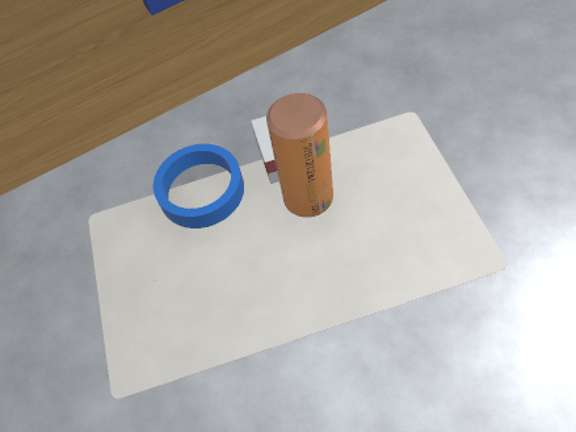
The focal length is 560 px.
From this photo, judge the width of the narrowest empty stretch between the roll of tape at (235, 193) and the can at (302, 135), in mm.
45 millimeters
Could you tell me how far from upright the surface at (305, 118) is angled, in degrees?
90°
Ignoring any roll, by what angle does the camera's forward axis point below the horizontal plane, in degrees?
57°
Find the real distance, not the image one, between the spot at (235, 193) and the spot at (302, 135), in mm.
138 millimeters
